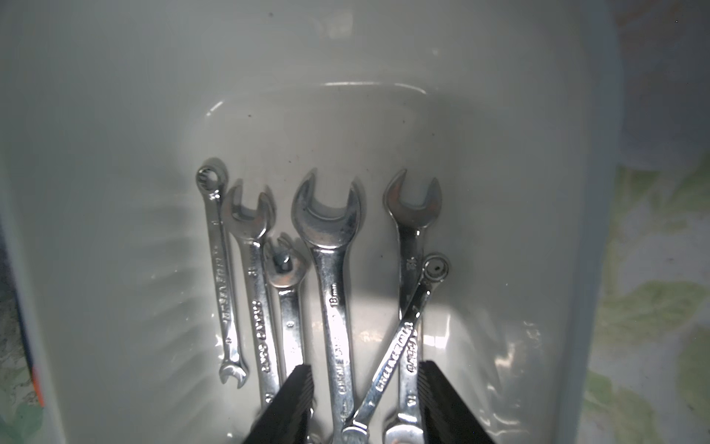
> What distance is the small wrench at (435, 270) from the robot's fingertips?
5.9 cm.
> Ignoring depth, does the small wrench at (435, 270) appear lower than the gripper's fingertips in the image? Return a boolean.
False.
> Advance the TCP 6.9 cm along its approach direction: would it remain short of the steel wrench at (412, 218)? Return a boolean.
False
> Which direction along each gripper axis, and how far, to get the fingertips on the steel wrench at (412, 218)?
2.6 cm right, 3.7 cm up and 5.0 cm forward.
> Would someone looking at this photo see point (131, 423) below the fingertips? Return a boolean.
True.
